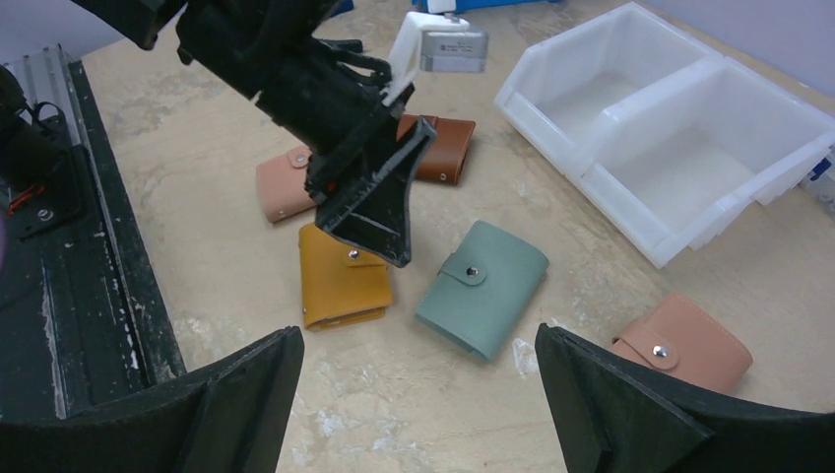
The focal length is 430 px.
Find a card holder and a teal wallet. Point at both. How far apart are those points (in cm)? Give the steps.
Card holder: pixel (346, 288), depth ≈ 37.8 cm
Teal wallet: pixel (477, 298), depth ≈ 35.1 cm
Offset across the image ≈ 11.2 cm
Depth offset = 37.8 − 35.1 = 2.7 cm
Distance = √(offset across the image² + depth offset²) = √(11.2² + 2.7²) = 11.5 cm
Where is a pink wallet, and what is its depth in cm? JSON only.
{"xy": [674, 340], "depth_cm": 31.6}
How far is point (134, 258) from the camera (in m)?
0.446
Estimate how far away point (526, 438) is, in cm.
31.8
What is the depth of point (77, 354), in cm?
38.7
